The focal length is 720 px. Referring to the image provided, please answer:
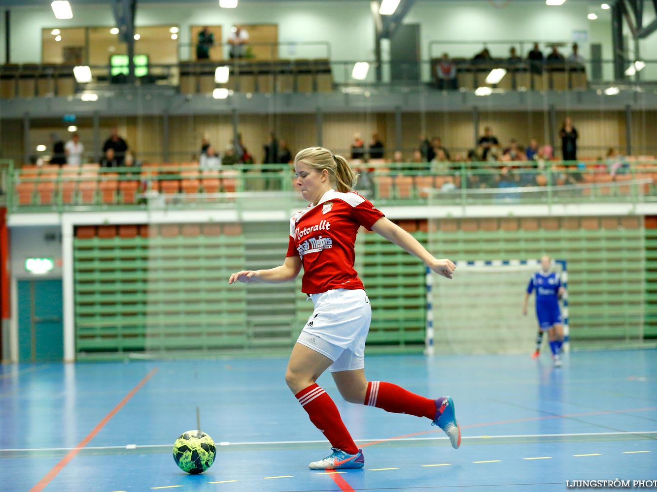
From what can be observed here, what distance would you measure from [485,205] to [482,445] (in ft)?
48.7

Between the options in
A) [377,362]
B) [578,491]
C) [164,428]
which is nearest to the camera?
[578,491]

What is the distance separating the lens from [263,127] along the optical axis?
2760cm

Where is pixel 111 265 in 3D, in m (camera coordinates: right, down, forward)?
(-6.05, 0.54, 20.34)

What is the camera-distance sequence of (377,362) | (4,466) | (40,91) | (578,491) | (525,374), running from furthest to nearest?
(40,91), (377,362), (525,374), (4,466), (578,491)

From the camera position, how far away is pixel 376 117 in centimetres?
2770

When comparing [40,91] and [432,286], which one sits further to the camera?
[40,91]

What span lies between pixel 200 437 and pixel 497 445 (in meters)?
2.30

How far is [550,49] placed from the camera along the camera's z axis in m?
26.7

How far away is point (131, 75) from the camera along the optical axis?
2539 cm

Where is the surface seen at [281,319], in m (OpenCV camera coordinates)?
(-1.25, 1.96, 19.33)

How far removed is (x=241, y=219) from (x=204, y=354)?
372 cm

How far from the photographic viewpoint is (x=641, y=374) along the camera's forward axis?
12076mm

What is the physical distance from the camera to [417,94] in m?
25.2

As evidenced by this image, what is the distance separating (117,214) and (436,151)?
944 cm

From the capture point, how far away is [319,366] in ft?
14.5

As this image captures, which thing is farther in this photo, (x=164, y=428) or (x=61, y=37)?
(x=61, y=37)

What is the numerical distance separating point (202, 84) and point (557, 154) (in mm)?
13455

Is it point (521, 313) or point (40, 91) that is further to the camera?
point (40, 91)

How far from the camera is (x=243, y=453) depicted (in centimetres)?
558

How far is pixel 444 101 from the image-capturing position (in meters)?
25.5

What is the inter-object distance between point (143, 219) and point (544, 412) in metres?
14.6

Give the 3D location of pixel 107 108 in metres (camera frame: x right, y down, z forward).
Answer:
(-7.63, -4.74, 25.17)
